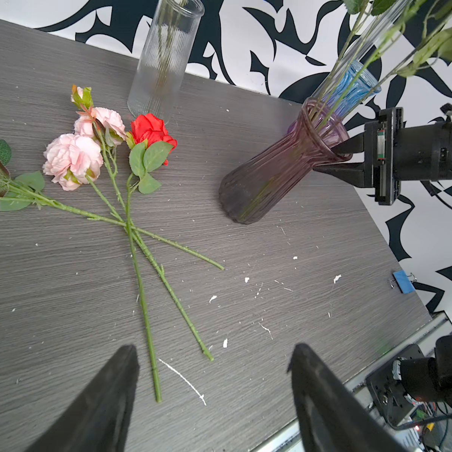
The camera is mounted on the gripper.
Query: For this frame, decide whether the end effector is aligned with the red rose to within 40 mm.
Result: No.
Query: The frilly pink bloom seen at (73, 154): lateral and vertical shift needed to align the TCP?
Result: Left 182 mm / up 6 mm.
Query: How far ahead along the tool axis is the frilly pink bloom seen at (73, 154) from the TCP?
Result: Around 278 mm.
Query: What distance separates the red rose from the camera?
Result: Around 412 mm.
